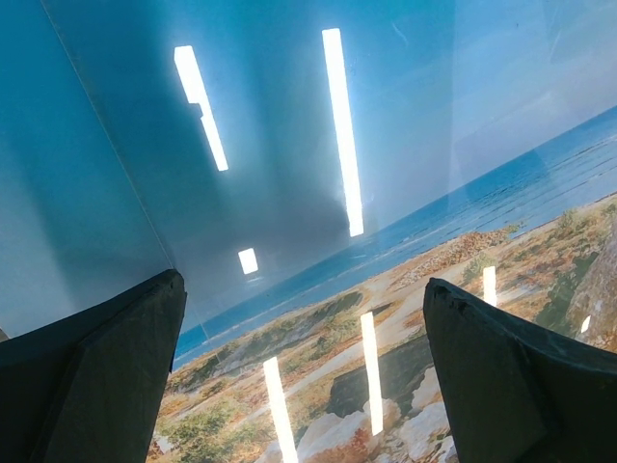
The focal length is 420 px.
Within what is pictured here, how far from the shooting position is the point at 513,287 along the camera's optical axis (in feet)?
0.74

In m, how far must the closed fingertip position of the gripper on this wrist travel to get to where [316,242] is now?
0.03

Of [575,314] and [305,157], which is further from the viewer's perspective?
[575,314]

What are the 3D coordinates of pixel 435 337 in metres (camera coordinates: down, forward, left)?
(0.034, 0.134, -0.041)

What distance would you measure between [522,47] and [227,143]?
0.13 m

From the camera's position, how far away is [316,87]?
14.5cm

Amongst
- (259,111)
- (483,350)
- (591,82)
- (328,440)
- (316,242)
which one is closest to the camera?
(483,350)

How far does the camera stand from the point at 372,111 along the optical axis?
15.6cm

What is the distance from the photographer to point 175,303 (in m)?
0.14

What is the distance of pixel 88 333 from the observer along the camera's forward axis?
8.9 cm

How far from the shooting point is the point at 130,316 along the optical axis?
0.345ft

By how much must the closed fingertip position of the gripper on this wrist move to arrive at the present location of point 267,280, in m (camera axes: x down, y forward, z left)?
(0.001, 0.018, 0.014)

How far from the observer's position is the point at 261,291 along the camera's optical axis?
16.8cm

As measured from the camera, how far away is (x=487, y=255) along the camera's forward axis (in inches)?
8.21

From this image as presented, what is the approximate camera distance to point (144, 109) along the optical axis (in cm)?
12.7

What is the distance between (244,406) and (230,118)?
126 mm

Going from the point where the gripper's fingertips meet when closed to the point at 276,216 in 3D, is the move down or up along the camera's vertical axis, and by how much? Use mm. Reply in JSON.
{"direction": "up", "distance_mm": 24}

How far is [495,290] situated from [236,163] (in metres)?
0.16

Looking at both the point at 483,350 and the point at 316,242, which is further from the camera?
the point at 316,242

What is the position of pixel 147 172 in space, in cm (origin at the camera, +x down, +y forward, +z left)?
(-1.9, 13.5, 5.2)

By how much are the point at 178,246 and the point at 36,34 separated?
74mm

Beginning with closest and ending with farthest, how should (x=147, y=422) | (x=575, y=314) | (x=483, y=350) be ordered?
(x=483, y=350)
(x=147, y=422)
(x=575, y=314)

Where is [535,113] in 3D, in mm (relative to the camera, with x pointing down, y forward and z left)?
(-53, 185, -102)

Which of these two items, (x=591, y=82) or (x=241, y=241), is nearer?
(x=241, y=241)

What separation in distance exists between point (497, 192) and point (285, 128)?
110 millimetres

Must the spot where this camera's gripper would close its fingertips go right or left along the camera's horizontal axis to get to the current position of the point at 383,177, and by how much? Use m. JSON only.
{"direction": "right", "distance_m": 0.033}
